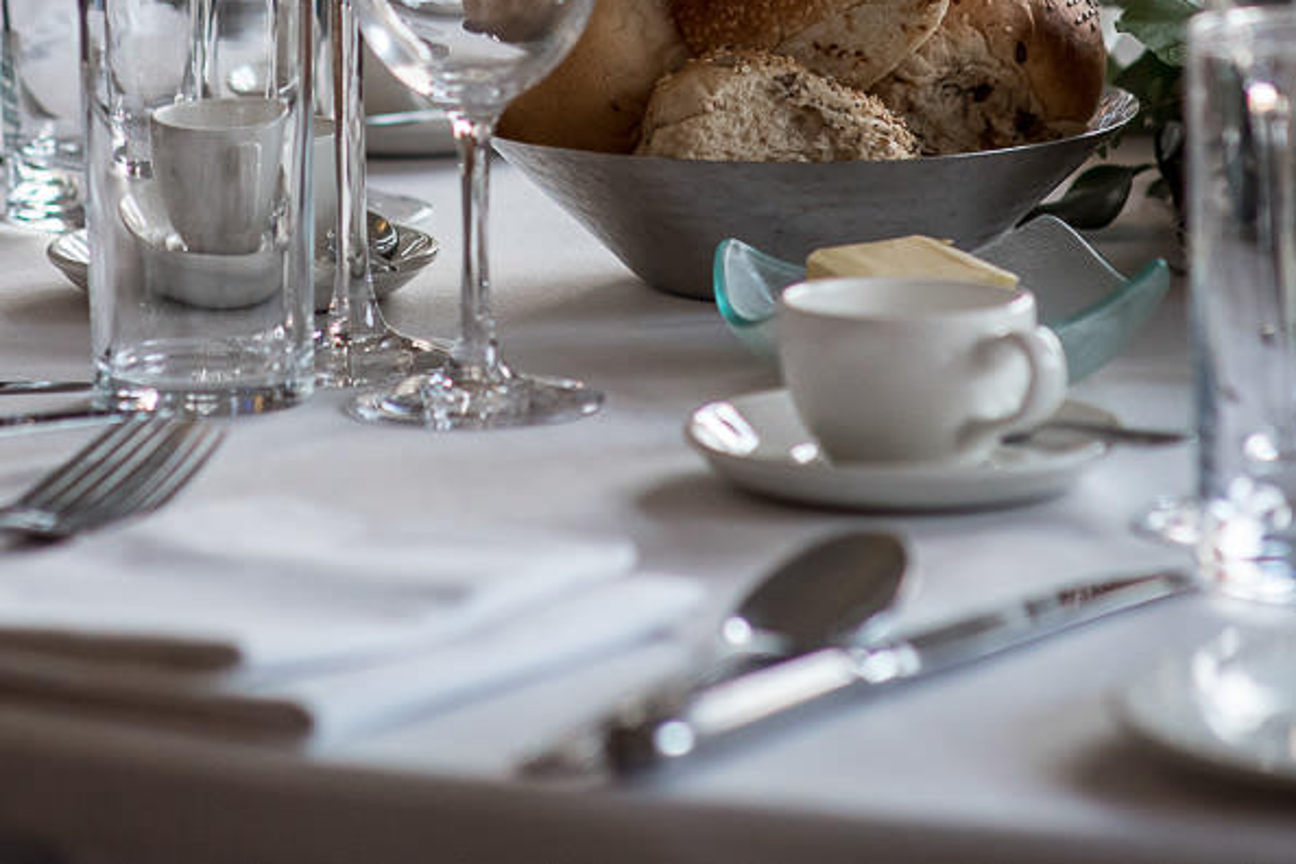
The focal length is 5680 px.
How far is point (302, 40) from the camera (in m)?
1.504
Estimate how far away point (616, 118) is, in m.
1.603
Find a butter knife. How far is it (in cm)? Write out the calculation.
Pixel: (869, 668)
Opposite edges: (607, 747), (1190, 577)
Span in pixels = √((1190 - 607)² + (747 - 577)²) = 607 px
True span ≈ 13.5 cm
Distance from the camera = focal length · true span / span in pixels = 5680 · 13.5 / 607 = 126.3 cm
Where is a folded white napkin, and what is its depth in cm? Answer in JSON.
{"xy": [267, 620], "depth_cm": 129.3}
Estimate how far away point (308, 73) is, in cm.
150.7
